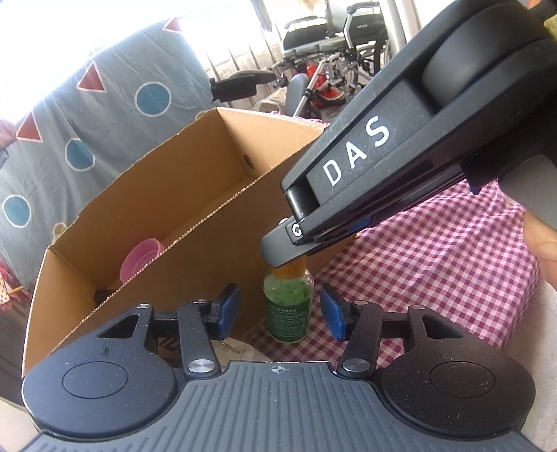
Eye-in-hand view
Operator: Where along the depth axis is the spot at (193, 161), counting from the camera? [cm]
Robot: Looks like 30.8cm.
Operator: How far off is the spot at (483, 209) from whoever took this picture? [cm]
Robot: 18.4cm or so.
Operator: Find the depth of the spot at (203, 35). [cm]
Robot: Roughly 118.3cm.
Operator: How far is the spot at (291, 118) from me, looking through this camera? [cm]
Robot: Looks like 18.5cm.
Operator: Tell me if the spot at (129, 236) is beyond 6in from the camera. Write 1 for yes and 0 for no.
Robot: 1
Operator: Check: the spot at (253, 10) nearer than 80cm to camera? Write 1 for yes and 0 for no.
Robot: 0
